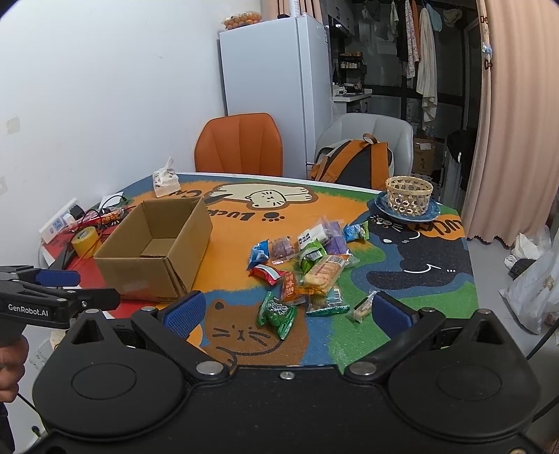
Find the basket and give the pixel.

[409, 194]

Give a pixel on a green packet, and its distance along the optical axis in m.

[278, 314], 0.333 m

